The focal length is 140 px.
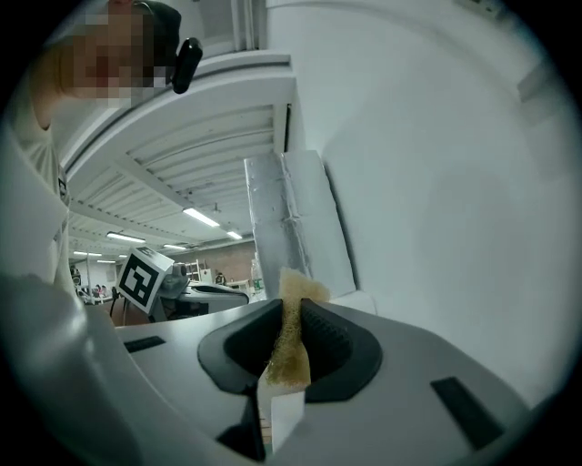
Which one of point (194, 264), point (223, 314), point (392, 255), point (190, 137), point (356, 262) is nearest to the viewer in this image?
point (223, 314)

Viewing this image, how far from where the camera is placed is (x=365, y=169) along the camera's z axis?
37.5 cm

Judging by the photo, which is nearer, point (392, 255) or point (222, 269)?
point (392, 255)

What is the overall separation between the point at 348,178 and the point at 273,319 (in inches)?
20.27

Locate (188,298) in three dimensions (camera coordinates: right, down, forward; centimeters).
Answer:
(-14.4, 9.2, 15.4)

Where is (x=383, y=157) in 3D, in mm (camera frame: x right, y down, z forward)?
(238, -193, 295)

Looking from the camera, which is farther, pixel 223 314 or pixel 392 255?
pixel 392 255

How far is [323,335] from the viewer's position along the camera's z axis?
7.4 centimetres

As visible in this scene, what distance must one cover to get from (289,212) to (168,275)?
435mm

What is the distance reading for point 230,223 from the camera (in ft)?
13.02

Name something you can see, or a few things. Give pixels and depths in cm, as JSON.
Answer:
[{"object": "sponge", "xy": [291, 345], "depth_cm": 9.2}]

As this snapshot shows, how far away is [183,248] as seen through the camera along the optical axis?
14.955ft

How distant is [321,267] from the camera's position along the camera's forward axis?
0.51 m

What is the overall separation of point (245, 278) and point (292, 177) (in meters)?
5.17

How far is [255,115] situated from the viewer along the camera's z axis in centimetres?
113.3

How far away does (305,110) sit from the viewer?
27.29 inches

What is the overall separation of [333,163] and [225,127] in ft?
4.41

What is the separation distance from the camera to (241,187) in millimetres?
2370
